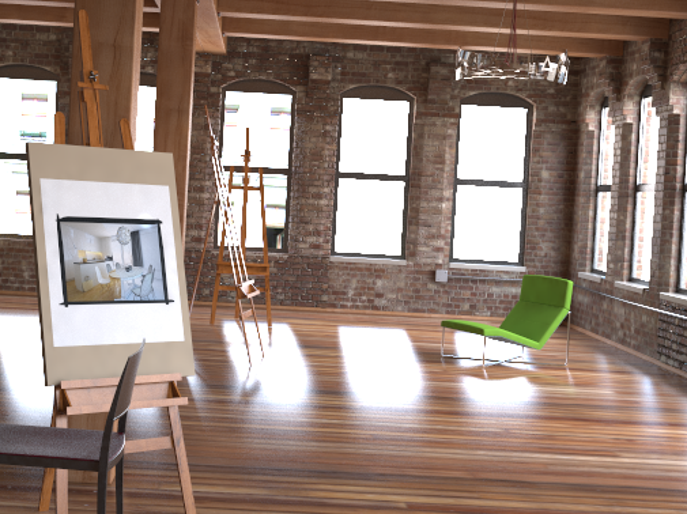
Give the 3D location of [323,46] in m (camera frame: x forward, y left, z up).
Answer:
(14.77, 0.25, 2.59)

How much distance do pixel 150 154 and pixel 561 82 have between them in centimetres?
429

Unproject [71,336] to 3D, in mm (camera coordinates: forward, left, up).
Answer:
(4614, 1049, -307)

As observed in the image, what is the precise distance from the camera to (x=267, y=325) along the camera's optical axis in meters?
12.9

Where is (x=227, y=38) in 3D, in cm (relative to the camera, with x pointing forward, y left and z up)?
(1468, 142, 268)

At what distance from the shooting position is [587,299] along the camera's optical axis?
14259mm

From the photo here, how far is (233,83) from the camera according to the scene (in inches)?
587

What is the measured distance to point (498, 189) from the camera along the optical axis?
15.2m

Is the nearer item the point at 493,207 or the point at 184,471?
the point at 184,471

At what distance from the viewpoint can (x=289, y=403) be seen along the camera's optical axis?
27.0 ft

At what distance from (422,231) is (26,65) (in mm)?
5331

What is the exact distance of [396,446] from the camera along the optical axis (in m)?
7.01

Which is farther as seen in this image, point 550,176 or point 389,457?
point 550,176

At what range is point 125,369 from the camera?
3.04m

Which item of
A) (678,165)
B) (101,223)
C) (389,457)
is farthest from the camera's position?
(678,165)

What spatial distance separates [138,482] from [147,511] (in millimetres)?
530

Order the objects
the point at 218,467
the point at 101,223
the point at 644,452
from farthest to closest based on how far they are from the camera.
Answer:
the point at 644,452
the point at 218,467
the point at 101,223

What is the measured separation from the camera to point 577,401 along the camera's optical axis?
29.8 feet

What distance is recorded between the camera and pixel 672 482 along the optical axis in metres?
6.56

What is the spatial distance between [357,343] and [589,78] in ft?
15.9

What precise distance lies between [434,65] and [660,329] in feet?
15.4

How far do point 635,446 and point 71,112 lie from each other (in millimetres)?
4046

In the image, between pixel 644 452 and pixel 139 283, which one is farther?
pixel 644 452
